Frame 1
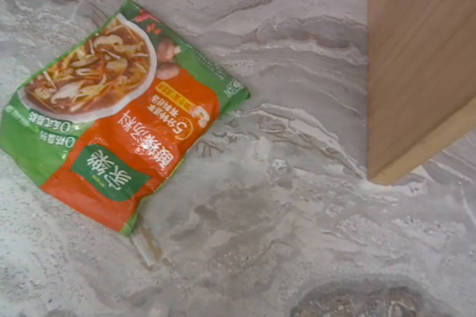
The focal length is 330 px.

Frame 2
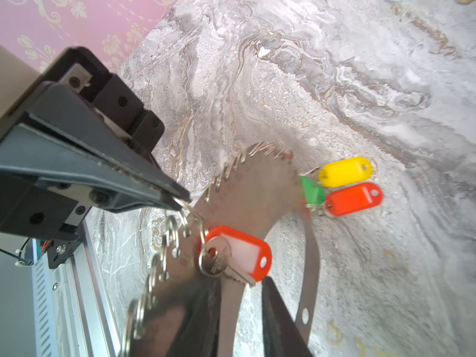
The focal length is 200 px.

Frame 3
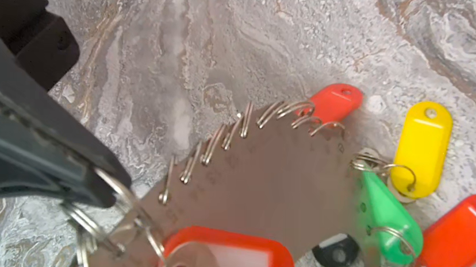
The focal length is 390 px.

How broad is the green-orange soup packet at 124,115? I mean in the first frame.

5.4 inches

